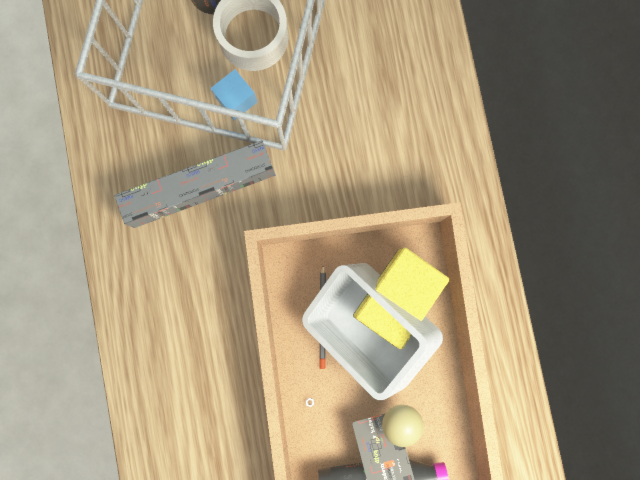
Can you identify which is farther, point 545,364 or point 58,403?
point 58,403

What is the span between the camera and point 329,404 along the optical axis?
2.755 ft

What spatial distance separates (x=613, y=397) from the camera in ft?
3.15

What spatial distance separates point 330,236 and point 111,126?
1.063ft

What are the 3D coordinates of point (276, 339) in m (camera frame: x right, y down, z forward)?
(-0.056, 0.127, 0.847)

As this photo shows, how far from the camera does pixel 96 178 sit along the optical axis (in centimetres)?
86.9

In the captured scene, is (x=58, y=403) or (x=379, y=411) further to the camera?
(x=58, y=403)

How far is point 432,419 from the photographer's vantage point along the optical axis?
0.84 metres

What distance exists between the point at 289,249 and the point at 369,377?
195 mm

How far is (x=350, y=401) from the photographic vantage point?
0.84 m

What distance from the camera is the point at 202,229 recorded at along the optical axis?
86.3 centimetres

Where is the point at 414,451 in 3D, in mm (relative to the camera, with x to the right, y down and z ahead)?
(119, 266, 834)

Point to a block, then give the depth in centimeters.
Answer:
(234, 93), 83.8 centimeters

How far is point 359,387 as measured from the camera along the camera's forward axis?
33.13 inches

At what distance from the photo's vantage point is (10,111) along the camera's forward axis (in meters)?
1.68

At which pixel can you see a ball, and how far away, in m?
[402, 425], 0.747 m

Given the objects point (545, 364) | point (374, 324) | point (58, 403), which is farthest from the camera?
point (58, 403)

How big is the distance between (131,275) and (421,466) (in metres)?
0.43

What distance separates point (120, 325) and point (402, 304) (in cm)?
36.5
